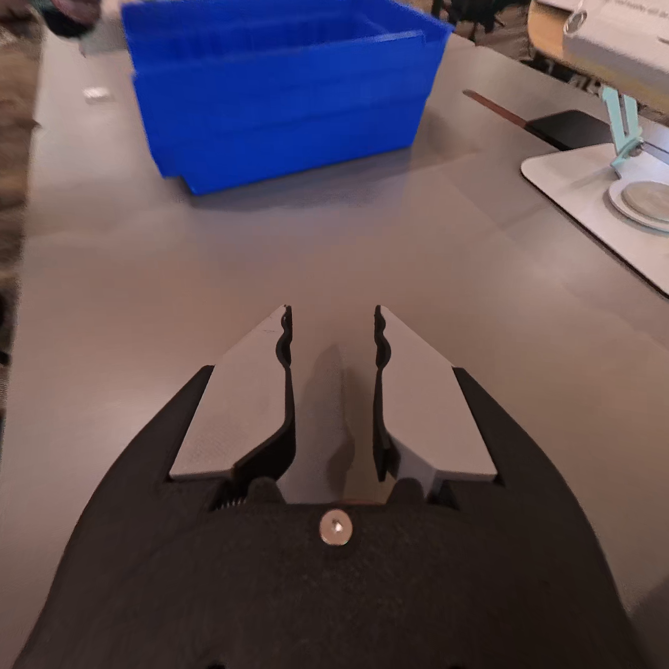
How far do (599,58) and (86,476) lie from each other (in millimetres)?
430

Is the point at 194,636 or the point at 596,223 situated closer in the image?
the point at 194,636

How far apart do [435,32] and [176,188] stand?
0.30 meters

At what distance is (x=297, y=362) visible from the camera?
0.20 metres

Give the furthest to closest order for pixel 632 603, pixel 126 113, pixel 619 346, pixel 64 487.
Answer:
pixel 126 113
pixel 619 346
pixel 64 487
pixel 632 603

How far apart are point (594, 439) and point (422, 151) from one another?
0.34m

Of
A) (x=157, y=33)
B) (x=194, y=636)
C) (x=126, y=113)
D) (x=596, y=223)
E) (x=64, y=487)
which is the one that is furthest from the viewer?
(x=126, y=113)

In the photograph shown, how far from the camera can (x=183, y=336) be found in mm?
208

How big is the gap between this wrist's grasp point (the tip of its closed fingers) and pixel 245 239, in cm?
15.5

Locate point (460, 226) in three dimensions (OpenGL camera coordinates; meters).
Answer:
(0.122, 0.105, -0.272)

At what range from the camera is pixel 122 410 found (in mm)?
179

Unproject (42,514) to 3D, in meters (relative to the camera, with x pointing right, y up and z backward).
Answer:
(-0.156, -0.096, -0.150)

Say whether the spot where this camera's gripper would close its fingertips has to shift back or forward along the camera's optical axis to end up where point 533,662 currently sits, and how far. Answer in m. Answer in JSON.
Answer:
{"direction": "back", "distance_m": 0.116}

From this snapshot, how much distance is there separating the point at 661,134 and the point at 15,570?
73.3cm

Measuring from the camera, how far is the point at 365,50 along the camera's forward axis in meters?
0.24

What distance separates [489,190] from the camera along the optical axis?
0.30m

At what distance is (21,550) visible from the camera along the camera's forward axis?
0.467 ft

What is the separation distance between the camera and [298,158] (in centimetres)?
30.1

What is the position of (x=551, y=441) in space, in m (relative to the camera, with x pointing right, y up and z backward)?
(0.132, -0.065, -0.170)

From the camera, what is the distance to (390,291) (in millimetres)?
230

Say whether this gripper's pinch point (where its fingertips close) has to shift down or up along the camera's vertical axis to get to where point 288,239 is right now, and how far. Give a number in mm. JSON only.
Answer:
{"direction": "up", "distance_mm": 74}

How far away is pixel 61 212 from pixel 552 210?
494 millimetres

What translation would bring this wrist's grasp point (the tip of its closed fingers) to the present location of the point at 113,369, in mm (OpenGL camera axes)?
(-152, -38, -41)

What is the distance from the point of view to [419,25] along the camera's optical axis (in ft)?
0.94

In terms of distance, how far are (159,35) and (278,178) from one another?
216 mm

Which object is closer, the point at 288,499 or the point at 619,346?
the point at 288,499
